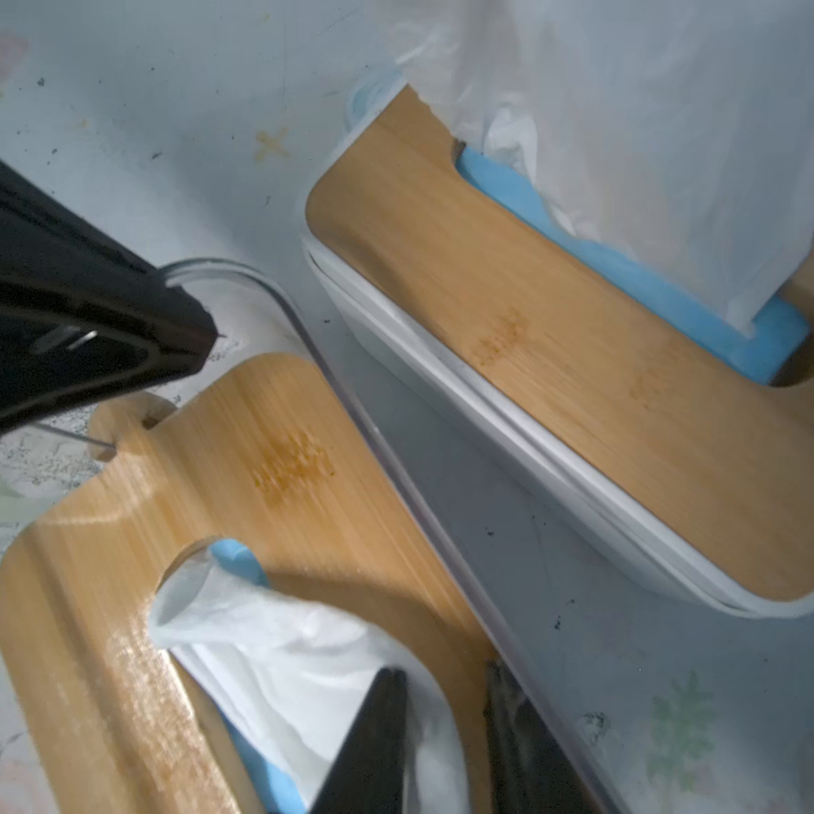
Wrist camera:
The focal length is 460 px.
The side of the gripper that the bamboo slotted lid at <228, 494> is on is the left.
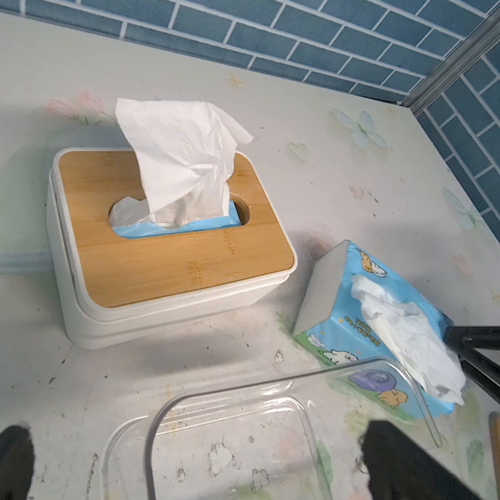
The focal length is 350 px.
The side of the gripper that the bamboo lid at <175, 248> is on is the left.
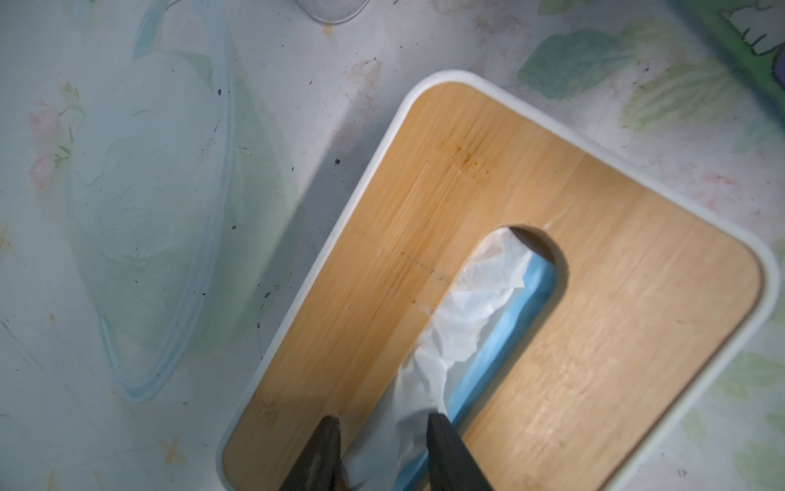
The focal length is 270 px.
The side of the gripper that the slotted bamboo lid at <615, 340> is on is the right.
